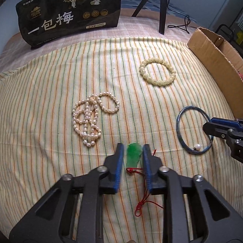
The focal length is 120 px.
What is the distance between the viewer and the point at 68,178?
0.227 feet

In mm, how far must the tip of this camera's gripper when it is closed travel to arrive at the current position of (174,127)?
60

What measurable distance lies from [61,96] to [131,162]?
12.1 cm

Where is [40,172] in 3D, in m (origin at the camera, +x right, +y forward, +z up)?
(-0.101, 0.105, -0.062)

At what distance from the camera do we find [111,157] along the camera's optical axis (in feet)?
0.324

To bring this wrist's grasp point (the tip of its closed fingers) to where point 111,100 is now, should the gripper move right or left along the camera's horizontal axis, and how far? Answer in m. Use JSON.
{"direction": "left", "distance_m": 0.025}

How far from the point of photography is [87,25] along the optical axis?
0.186 metres

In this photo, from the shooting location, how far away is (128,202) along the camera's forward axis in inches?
4.15

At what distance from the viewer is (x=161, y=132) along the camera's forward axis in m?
0.132

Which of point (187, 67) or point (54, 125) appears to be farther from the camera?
point (187, 67)

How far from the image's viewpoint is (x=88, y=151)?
121 millimetres

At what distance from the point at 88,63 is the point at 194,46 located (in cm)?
23.5

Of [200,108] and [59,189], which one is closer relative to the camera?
[59,189]

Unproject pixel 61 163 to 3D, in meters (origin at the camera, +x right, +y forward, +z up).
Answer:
(-0.069, 0.113, -0.047)

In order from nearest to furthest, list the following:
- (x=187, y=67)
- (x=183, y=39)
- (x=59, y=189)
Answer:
(x=59, y=189) < (x=187, y=67) < (x=183, y=39)

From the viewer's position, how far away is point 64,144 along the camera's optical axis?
0.120 meters

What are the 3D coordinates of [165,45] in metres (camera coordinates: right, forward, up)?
(0.088, 0.190, 0.159)

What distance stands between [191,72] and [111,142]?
187 millimetres

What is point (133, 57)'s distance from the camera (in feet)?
0.555

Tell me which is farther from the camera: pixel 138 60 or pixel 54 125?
pixel 138 60

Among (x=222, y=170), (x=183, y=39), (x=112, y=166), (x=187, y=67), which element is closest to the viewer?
(x=112, y=166)

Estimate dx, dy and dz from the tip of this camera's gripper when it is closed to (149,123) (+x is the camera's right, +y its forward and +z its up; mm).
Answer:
(22, 4, 28)

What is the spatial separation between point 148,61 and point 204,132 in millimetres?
142

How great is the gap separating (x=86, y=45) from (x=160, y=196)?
10.33 inches

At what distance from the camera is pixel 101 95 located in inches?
5.63

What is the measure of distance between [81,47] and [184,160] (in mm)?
244

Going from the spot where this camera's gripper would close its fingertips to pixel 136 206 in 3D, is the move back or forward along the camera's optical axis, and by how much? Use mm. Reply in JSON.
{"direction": "back", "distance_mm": 27}
